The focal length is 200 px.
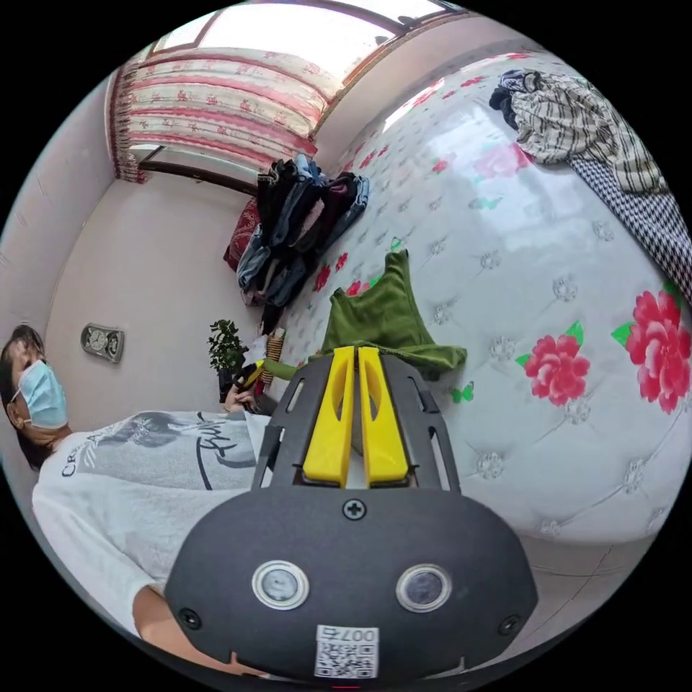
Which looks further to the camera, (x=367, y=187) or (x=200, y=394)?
(x=200, y=394)

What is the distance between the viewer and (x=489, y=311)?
0.701 ft

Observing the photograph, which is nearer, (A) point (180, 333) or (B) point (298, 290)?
(B) point (298, 290)

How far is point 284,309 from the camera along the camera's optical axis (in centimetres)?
115.9

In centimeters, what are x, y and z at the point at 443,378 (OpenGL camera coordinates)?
(13.1, -3.3, -25.1)

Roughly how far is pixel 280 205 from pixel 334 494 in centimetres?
82.7

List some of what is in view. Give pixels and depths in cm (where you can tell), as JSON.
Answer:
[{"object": "plant", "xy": [227, 346], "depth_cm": 118.0}, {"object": "white shirt", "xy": [144, 461]}, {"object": "vest", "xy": [386, 317]}, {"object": "bed", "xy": [548, 245]}]

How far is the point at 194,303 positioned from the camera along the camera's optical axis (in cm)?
141.3

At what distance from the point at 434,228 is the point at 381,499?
0.416m

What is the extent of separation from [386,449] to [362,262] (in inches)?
20.71

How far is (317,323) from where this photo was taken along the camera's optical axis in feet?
2.202

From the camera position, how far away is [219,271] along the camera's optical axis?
1.522m

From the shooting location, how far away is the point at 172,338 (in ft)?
4.289

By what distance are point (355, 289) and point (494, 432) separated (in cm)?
43.8

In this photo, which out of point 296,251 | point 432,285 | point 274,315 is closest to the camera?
point 432,285

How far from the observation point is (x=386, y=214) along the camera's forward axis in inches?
18.36

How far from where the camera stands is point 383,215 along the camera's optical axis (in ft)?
1.568

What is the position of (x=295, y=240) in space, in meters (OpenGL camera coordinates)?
(-0.212, 0.467, -0.744)
